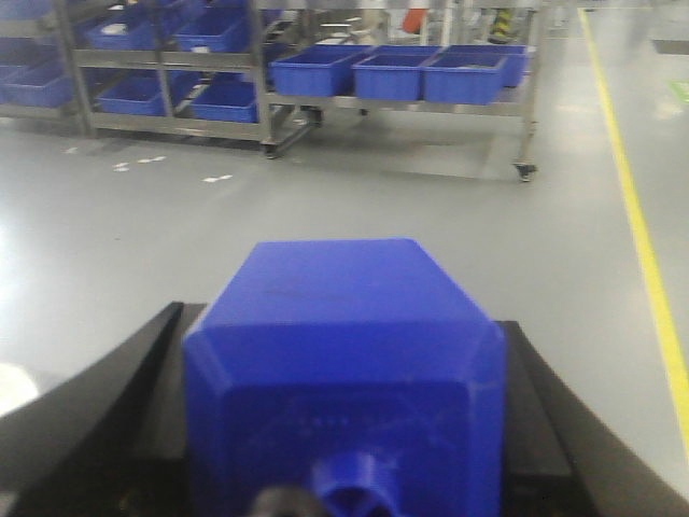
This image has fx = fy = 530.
> Compute the depth difference, the spot at (452, 211) minus the spot at (350, 485). Roughly is fine. Use a full sentence.
The camera's distance to the spot at (452, 211) is greater than its distance to the spot at (350, 485) by 2287 millimetres.
> Depth check: is the spot at (282, 165) in front of the spot at (253, 406) from the camera's point of view?
Nope
> Please determine whether the spot at (370, 277) is closer to the camera than the spot at (293, 362).
Nope
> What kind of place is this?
A warehouse or workshop
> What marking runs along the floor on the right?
A long yellow line
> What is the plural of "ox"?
Oxen
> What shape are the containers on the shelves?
Rectangular
> How far does the camera sit from the spot at (624, 354)? Roughly is fine. Use a full sentence.
The range from the camera to the spot at (624, 354) is 1520 millimetres.
